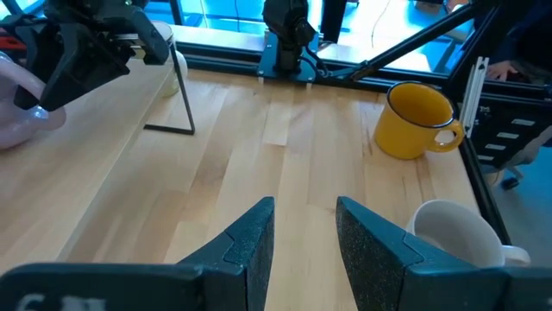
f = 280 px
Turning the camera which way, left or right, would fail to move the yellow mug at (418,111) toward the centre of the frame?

left

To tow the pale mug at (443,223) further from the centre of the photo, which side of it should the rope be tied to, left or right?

right

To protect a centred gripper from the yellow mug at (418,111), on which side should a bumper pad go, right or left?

right

